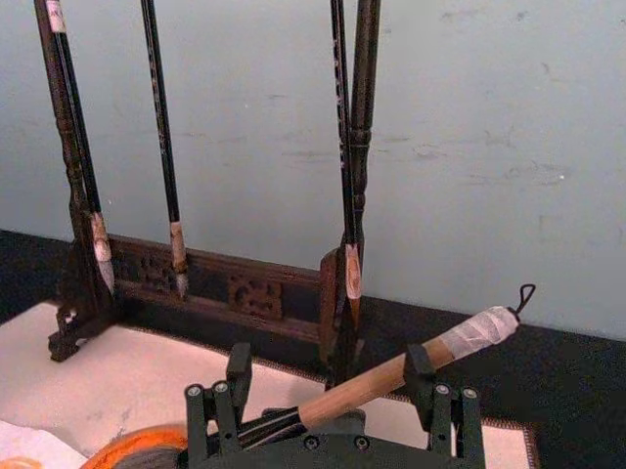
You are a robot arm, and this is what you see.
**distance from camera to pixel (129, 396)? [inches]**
I'd estimate 12.3 inches.

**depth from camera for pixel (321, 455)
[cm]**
That's 9.5 centimeters.

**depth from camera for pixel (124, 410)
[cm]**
I'd say 30.0 centimeters.

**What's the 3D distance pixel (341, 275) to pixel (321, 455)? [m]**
Close to 0.165 meters.

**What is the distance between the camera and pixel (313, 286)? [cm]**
The camera is 27.7 centimeters from pixel (313, 286).

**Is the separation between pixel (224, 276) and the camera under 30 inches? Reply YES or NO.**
YES

